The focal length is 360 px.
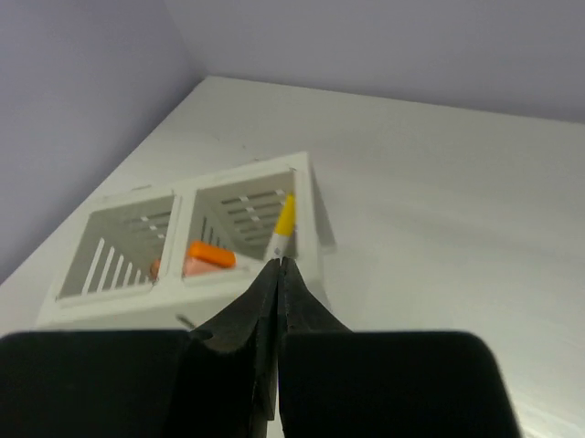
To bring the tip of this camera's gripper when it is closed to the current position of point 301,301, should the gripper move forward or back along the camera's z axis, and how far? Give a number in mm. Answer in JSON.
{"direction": "back", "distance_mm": 51}

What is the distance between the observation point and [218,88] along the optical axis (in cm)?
62.1

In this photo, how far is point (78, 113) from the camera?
0.502 meters

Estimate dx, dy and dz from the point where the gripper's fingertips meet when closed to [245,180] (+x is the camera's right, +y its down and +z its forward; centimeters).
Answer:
(-3.1, -5.0, 11.9)

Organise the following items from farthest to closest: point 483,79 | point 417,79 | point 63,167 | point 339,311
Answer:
point 63,167
point 417,79
point 483,79
point 339,311

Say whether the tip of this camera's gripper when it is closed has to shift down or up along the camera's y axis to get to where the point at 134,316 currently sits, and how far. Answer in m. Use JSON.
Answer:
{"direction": "down", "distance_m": 0.043}

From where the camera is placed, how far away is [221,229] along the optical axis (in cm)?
30.2

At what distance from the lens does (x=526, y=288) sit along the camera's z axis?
29.1 cm

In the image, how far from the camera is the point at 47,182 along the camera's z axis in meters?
0.489

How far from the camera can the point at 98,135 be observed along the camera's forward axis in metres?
0.533

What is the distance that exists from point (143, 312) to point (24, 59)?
15.75 inches

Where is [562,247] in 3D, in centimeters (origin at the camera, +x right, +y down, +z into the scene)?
(22.9, 2.2, 30.4)

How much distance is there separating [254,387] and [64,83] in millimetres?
561

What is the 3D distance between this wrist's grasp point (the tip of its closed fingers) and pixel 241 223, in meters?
0.159

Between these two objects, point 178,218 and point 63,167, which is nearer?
point 178,218

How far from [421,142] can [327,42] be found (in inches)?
7.40

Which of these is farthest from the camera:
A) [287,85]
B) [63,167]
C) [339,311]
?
[287,85]

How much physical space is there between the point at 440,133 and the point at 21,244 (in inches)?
22.00

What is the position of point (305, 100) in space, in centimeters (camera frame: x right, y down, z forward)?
(1.7, -18.0, 53.6)

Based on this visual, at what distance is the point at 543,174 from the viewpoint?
354mm

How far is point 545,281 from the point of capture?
29.0 cm

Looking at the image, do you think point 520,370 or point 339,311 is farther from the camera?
point 339,311

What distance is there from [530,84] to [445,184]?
155 mm

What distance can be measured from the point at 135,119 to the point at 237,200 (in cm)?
39.2

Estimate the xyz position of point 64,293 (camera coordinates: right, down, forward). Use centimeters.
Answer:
(-15.8, 4.9, 24.6)

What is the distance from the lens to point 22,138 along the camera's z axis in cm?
45.2

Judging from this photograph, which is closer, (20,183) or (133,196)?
(133,196)
